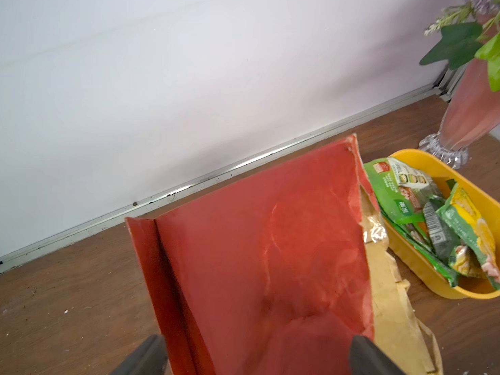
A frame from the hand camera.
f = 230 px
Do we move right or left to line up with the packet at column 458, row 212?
right
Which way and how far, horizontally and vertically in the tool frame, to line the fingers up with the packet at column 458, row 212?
12.3 in right and 3.2 in down
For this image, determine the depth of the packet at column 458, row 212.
approx. 13.6 in
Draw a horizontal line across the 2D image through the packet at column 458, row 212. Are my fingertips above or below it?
below
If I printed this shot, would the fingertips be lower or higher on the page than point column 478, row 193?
lower
